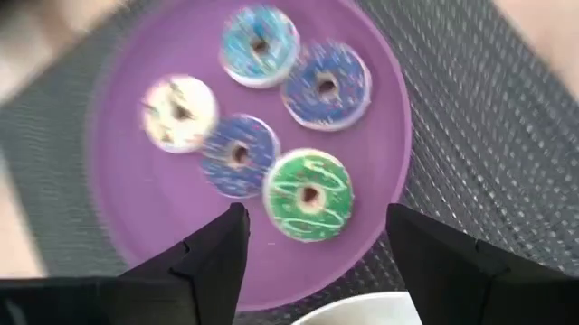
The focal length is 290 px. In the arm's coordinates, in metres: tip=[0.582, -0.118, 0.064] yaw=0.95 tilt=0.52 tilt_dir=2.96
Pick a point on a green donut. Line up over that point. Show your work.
Green donut: pixel (308, 194)
Where the gripper would land: (330, 209)
Error right in the picture ≈ -0.012 m
Error up in the picture ≈ 0.008 m
Picture right, in the arm's axes = (cos(yaw), sin(yaw)) = (cos(0.95), sin(0.95)) = (0.582, 0.813)
Picture up, in the arm's axes = (-sin(yaw), cos(yaw)) = (-0.813, 0.582)
Move = error right × picture right + error up × picture up = -0.012 × (0.582, 0.813) + 0.008 × (-0.813, 0.582) = (-0.013, -0.005) m
Goal = tip + move = (0.582, -0.118) + (-0.013, -0.005) = (0.569, -0.123) m
Length of the move = √((-0.013)² + (-0.005)²) = 0.014 m
Lined up to begin with (within 0.02 m)? 0.014 < 0.02, so yes
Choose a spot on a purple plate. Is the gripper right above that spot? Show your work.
Purple plate: pixel (157, 199)
Where the gripper would land: (330, 209)
Error right in the picture ≈ -0.112 m
Error up in the picture ≈ 0.004 m
Picture right, in the arm's axes = (cos(yaw), sin(yaw)) = (cos(0.95), sin(0.95)) = (0.582, 0.813)
Picture up, in the arm's axes = (-sin(yaw), cos(yaw)) = (-0.813, 0.582)
Move = error right × picture right + error up × picture up = -0.112 × (0.582, 0.813) + 0.004 × (-0.813, 0.582) = (-0.068, -0.089) m
Goal = tip + move = (0.582, -0.118) + (-0.068, -0.089) = (0.514, -0.207) m
Length of the move = √((-0.068)² + (-0.089)²) = 0.112 m
Lined up (within 0.02 m)? 0.112 ≥ 0.02, so no
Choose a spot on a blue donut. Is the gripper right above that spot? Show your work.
Blue donut: pixel (233, 171)
Where the gripper would land: (330, 209)
Error right in the picture ≈ -0.055 m
Error up in the picture ≈ 0.021 m
Picture right, in the arm's axes = (cos(yaw), sin(yaw)) = (cos(0.95), sin(0.95)) = (0.582, 0.813)
Picture up, in the arm's axes = (-sin(yaw), cos(yaw)) = (-0.813, 0.582)
Move = error right × picture right + error up × picture up = -0.055 × (0.582, 0.813) + 0.021 × (-0.813, 0.582) = (-0.049, -0.032) m
Goal = tip + move = (0.582, -0.118) + (-0.049, -0.032) = (0.533, -0.150) m
Length of the move = √((-0.049)² + (-0.032)²) = 0.059 m
Lined up (within 0.02 m)? 0.059 ≥ 0.02, so no
